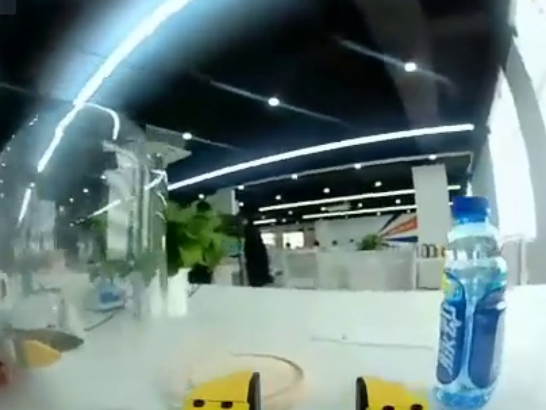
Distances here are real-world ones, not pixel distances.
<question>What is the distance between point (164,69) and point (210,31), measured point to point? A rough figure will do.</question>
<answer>Close to 76 centimeters.</answer>
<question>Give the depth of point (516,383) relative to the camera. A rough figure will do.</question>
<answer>Maybe 18 centimeters.</answer>
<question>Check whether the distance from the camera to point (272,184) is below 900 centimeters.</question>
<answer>Yes.</answer>
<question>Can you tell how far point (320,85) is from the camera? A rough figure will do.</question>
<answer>About 315 centimeters.</answer>
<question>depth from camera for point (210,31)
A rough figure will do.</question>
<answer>The depth is 233 centimeters.</answer>
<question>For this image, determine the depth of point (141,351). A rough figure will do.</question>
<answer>Roughly 42 centimeters from the viewpoint.</answer>
